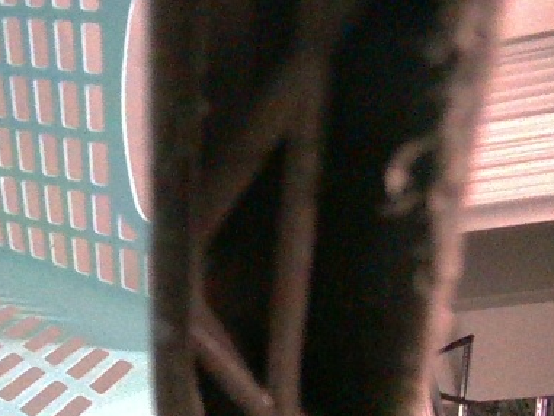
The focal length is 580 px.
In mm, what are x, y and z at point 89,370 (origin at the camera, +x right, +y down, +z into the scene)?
(-88, 76, 260)

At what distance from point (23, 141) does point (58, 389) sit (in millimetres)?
125

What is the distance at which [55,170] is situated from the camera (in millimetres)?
286

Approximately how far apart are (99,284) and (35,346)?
0.048 meters

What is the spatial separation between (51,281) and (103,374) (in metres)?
0.074

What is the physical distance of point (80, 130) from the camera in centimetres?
27.4

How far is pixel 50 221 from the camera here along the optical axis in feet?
0.982

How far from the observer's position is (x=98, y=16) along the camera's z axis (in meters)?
0.252

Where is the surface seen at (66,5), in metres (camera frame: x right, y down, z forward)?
(-0.094, -0.091, 0.253)

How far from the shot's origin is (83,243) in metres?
0.299

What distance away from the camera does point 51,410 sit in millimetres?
240

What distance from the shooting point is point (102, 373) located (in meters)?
0.259

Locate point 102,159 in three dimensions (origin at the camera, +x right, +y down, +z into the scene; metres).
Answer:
(-0.085, -0.024, 0.277)

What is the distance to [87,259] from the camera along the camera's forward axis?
0.301 m

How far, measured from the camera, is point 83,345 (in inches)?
10.68
